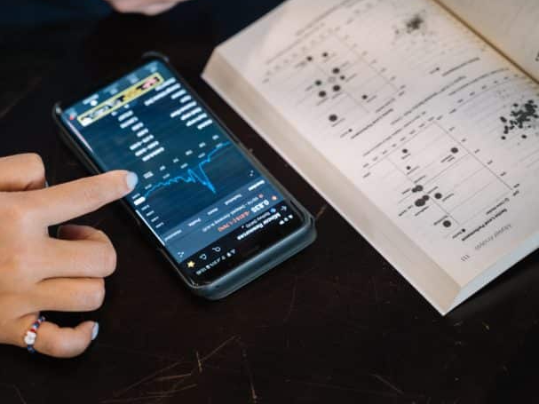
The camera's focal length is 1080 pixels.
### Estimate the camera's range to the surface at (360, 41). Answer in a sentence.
The range from the camera to the surface at (360, 41) is 0.702 m.

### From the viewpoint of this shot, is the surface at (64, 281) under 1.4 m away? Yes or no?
Yes.

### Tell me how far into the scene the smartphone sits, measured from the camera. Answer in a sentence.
Measured from the camera, the smartphone is 0.669 m away.

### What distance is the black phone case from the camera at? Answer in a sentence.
Relative to the camera, the black phone case sits at a depth of 0.642 m.

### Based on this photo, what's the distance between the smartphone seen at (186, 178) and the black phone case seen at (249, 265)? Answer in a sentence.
From the smartphone seen at (186, 178) to the black phone case seen at (249, 265) it is 0.069 m.

